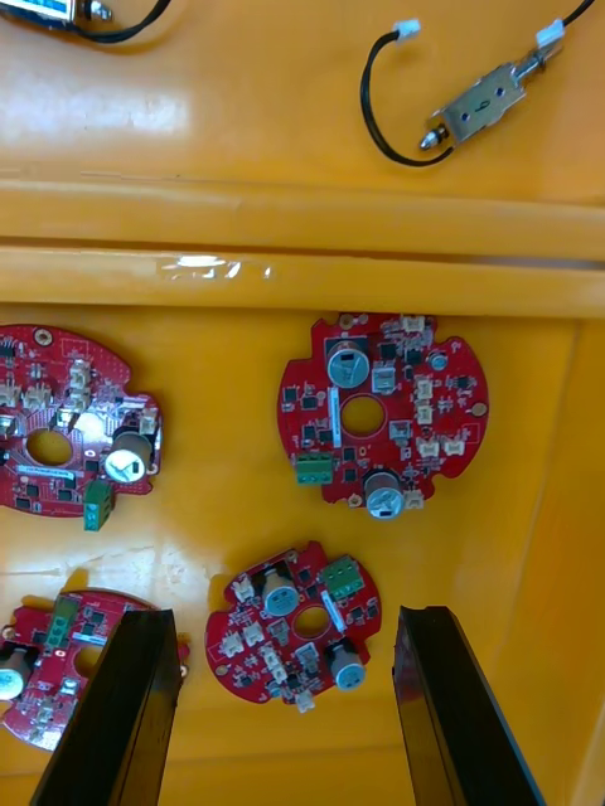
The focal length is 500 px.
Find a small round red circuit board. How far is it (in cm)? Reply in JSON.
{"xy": [293, 622], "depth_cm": 24.6}
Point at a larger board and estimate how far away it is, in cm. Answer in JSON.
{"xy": [383, 411], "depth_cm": 21.8}
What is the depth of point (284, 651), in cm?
24.8
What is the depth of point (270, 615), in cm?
24.1
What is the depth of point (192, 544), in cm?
23.6
